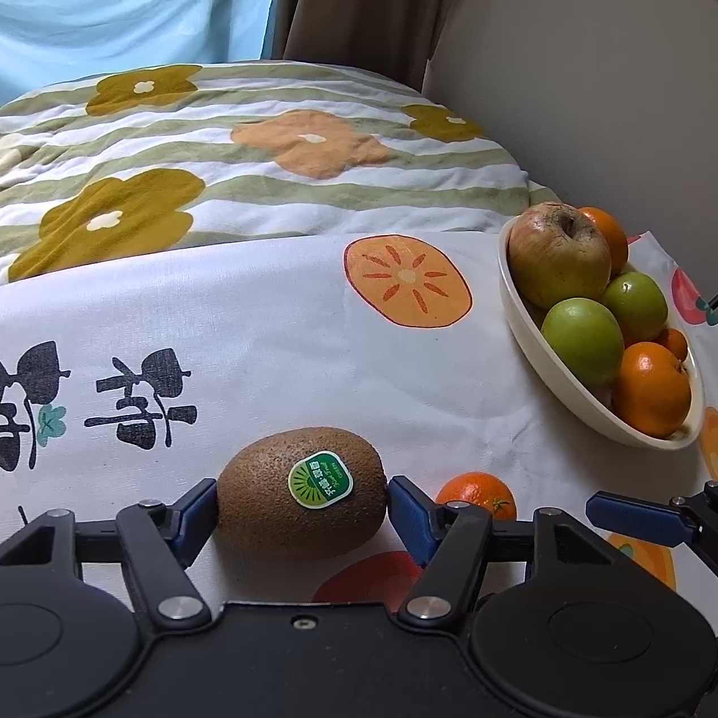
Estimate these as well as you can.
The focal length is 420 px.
Which is farther from the spot the photo was taken from, the brown kiwi or the flowered quilt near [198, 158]? Reply in plain English. The flowered quilt is deeper.
Looking at the picture, what's the actual width of the brown kiwi? Reply in plain English. It's about 5.7 cm across.
